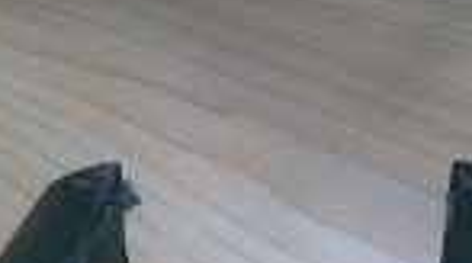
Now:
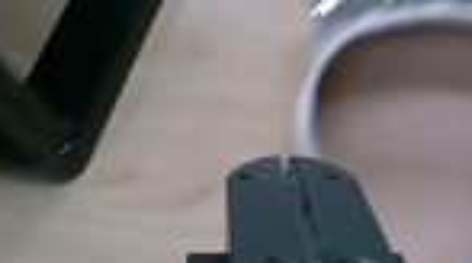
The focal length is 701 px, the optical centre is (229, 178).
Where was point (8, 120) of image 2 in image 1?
out of view
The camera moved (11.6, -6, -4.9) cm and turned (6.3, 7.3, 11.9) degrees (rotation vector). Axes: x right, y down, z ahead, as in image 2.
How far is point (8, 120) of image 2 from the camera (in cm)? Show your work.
Match in image 1: out of view, so can't triangulate
Estimated depth ≈ 24.6 cm
